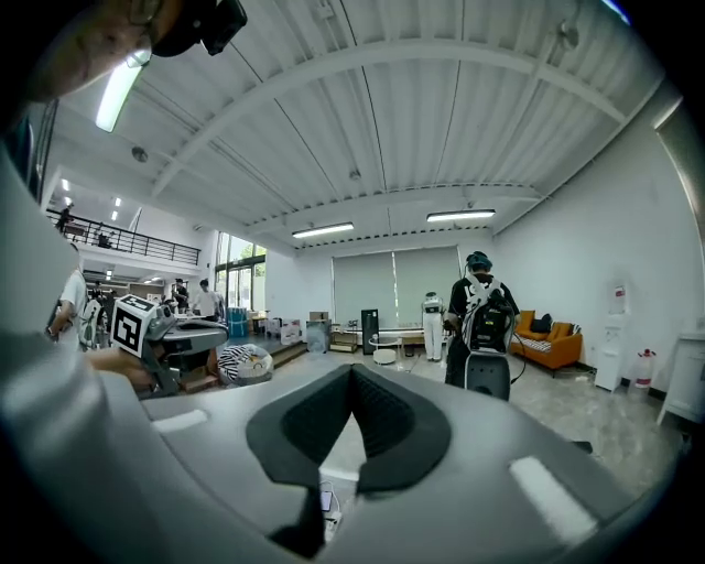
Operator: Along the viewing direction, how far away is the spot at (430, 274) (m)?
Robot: 4.13 m
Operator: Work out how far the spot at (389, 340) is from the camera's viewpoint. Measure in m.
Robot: 3.49 m
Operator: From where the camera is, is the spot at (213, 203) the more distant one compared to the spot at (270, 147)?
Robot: yes
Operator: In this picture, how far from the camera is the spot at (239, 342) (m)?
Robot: 3.74 m
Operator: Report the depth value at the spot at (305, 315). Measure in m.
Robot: 4.74 m
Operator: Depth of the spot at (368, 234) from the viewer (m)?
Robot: 4.03 m
